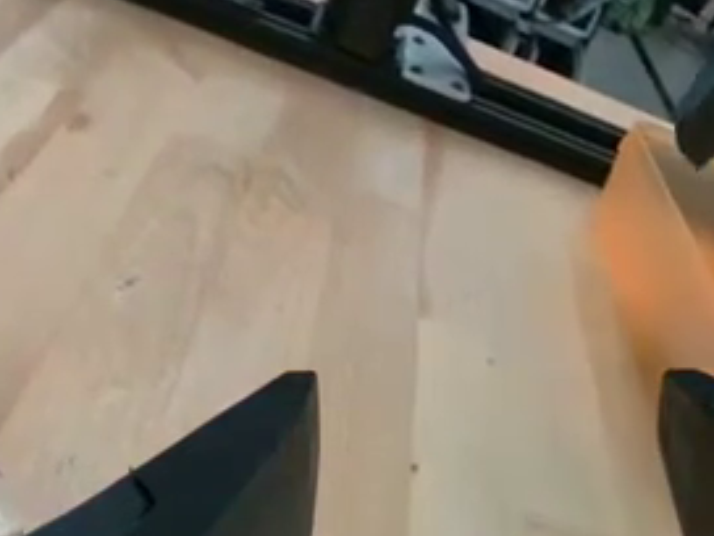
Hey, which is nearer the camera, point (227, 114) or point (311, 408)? Point (311, 408)
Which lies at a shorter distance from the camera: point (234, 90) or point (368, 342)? Point (368, 342)
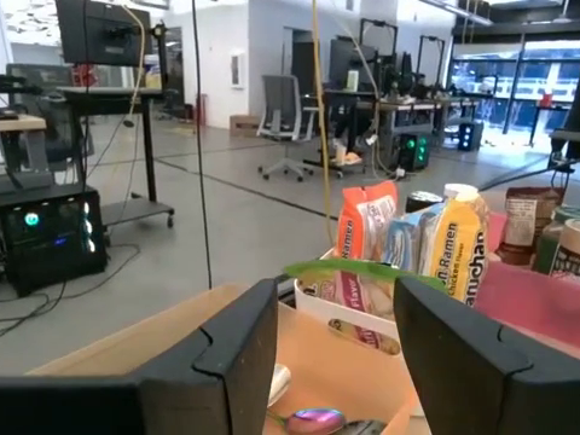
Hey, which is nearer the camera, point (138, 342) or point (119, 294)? Point (138, 342)
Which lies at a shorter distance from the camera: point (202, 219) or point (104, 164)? Point (202, 219)
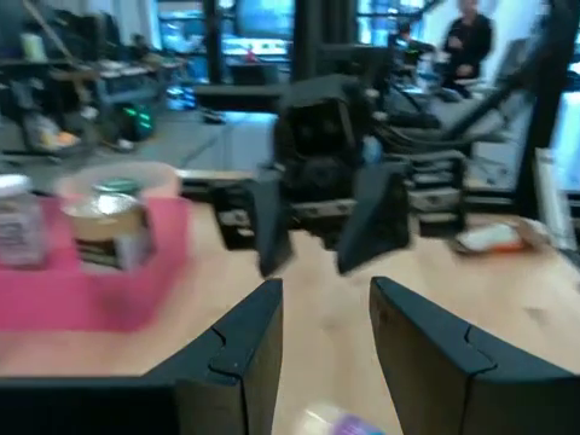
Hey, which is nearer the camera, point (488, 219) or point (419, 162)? Point (419, 162)
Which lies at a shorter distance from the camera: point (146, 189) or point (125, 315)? Point (125, 315)
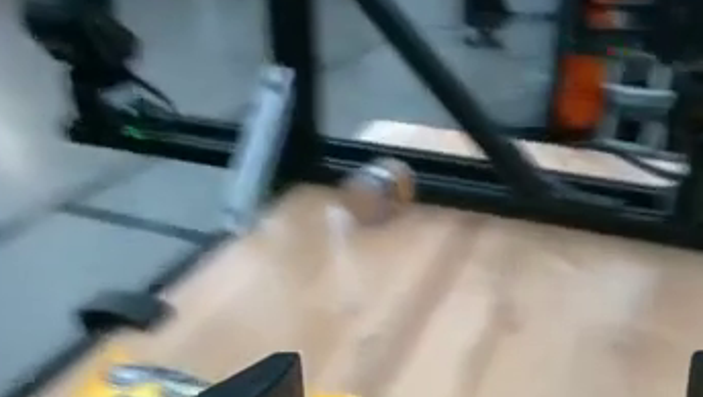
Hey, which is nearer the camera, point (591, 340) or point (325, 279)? Point (591, 340)
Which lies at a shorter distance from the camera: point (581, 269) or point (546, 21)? Point (581, 269)
